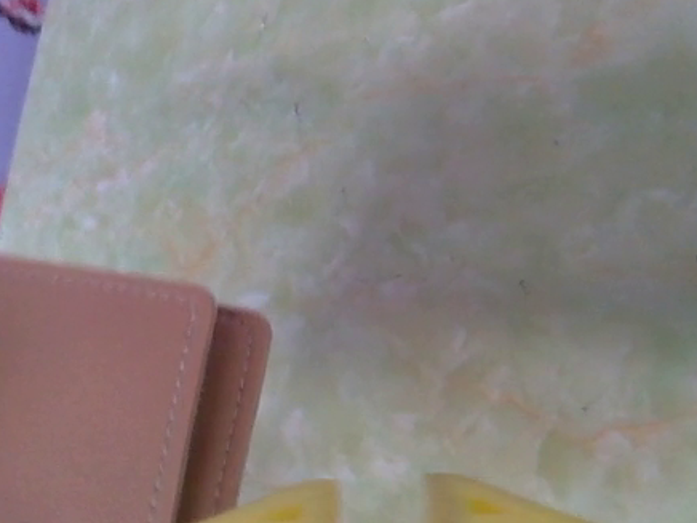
(1) Which of the spot at pixel (574, 128) and the spot at pixel (27, 203) is the camera farther from?
Solution: The spot at pixel (27, 203) is deeper.
(2) How far apart, point to point, are the spot at pixel (528, 379) and the spot at pixel (574, 128), in millimetres?
Solution: roughly 82 mm
(3) Can you estimate how far the spot at pixel (27, 203) is from the spot at pixel (518, 31), in millimetres?
Solution: I'd say 375 mm.
(4) What's the distance to the spot at pixel (296, 498) from the camera position, in millimetres?
Solution: The depth is 83 mm.
(5) Distance to the spot at pixel (167, 83) exceeds distance to the spot at pixel (518, 31) by how much, in millimetres?
Solution: 141 mm more distance.
(6) What's the distance between the spot at pixel (296, 498) and the spot at pixel (167, 83), in millimetres?
Solution: Estimated: 322 mm.
(7) Would the spot at pixel (576, 303) be more than 100 mm from the camera in this shot?
Solution: yes
